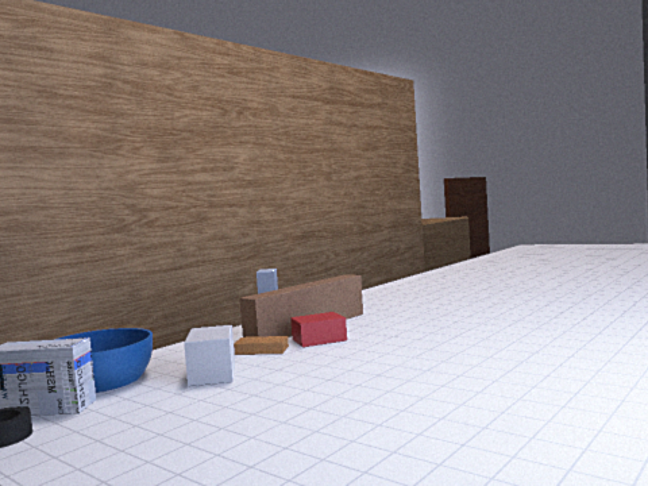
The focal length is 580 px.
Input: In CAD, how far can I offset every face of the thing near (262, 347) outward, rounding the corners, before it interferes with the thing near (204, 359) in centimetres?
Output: 4 centimetres
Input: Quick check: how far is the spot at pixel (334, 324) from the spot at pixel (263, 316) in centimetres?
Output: 9 centimetres
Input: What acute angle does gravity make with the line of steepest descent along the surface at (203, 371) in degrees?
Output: 0 deg
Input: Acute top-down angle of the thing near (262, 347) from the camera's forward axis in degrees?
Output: 81 deg
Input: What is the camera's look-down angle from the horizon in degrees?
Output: 4 deg
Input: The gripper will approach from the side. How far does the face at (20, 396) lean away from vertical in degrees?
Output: 0 deg
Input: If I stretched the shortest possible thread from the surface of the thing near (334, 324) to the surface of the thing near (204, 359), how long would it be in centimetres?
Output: 10 centimetres
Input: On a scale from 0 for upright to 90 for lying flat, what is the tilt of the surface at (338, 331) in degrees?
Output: 0 deg
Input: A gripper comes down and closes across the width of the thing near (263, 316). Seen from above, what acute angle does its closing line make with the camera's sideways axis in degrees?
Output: 42 deg
